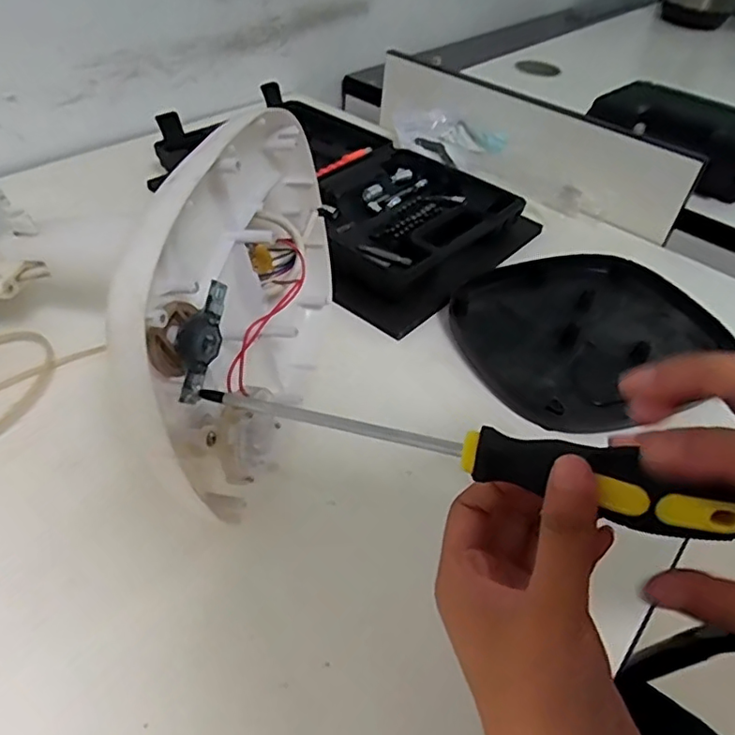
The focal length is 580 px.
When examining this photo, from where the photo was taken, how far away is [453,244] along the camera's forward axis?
1.669ft

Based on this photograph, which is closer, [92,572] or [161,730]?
[161,730]

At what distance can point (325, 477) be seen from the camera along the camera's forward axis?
0.372m

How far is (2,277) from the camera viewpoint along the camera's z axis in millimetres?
383

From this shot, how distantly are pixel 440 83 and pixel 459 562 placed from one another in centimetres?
60.7

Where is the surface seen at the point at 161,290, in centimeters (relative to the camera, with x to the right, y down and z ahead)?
(-9.6, -3.6, 27.2)

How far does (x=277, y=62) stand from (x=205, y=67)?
131mm

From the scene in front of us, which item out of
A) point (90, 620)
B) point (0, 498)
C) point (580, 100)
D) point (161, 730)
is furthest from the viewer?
point (580, 100)

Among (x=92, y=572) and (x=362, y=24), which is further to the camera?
(x=362, y=24)

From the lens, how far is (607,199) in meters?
0.618

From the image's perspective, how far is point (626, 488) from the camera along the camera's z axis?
0.209m

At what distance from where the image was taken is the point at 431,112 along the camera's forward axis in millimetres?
696

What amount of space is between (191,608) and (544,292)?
382mm

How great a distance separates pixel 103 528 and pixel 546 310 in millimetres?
376

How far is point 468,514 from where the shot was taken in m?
0.246

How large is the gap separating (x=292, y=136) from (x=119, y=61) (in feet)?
1.336

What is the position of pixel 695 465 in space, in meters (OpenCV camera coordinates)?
(0.099, 0.030, 0.176)

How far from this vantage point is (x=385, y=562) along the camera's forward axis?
34.1 cm

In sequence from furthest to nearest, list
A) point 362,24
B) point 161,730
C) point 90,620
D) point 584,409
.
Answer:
1. point 362,24
2. point 584,409
3. point 90,620
4. point 161,730

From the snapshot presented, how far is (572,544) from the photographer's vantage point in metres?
0.200

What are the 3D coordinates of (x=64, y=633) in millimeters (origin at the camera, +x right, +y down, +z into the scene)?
(-151, 132, 291)

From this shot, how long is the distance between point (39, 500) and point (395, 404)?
0.757 ft

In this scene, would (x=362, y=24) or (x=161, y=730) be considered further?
(x=362, y=24)
